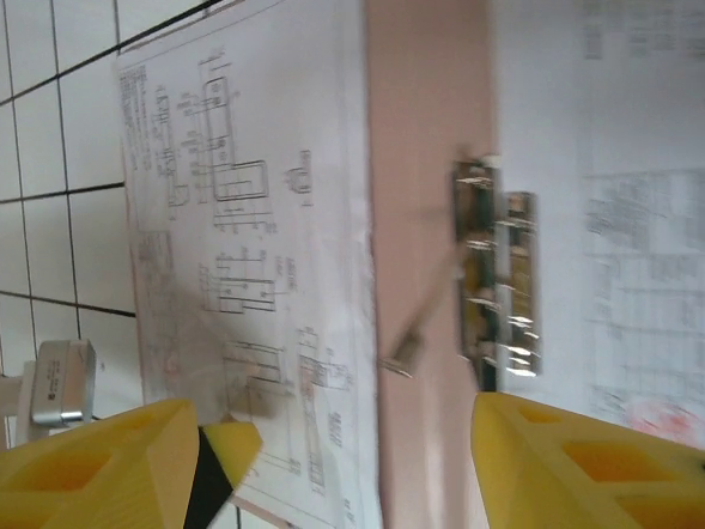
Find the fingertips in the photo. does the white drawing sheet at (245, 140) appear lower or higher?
In the photo, the white drawing sheet at (245, 140) appears higher than the fingertips.

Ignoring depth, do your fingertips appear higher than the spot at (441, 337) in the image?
No.

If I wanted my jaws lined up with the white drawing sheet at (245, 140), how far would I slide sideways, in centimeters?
I'd say 4.6 centimeters left.

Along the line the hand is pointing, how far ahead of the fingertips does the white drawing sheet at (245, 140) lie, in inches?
That'd be 7.8 inches.

